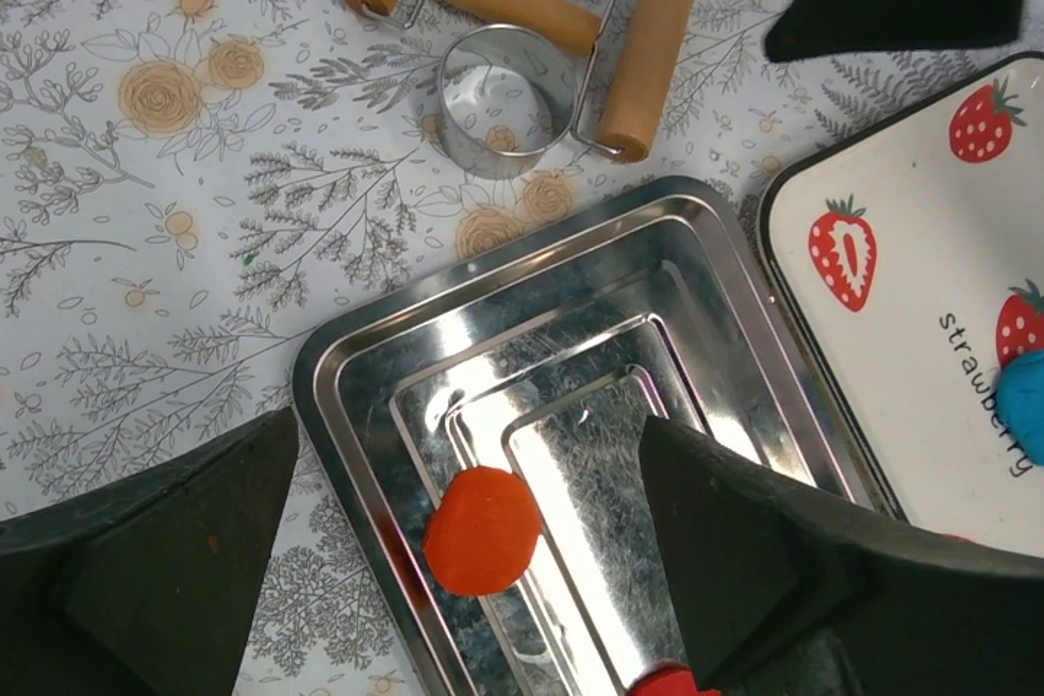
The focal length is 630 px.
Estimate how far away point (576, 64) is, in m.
0.353
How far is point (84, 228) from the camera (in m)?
0.300
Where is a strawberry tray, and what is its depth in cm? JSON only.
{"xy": [921, 224], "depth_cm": 38.1}
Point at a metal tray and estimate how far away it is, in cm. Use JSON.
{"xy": [503, 369], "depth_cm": 32.8}
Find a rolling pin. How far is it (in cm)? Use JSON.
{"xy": [640, 116], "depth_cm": 32.5}
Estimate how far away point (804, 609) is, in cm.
7.7
